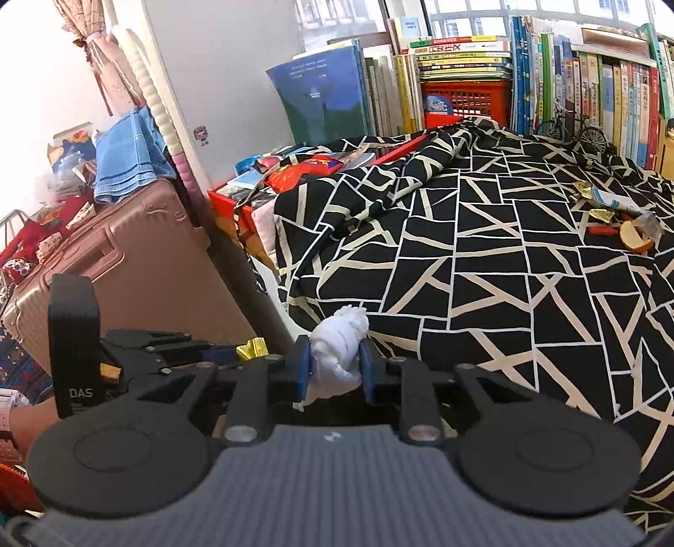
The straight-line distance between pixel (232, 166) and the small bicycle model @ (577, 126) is 75.6 cm.
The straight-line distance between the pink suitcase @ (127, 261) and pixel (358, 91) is 52.2 cm.
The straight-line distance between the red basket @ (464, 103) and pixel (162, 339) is 74.0 cm.
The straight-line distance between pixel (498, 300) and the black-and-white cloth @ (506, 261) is 6.1 cm.
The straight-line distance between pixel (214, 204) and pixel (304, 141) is 23.5 cm.
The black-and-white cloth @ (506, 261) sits 30.9 cm from the camera.
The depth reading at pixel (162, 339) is 24.3 cm.
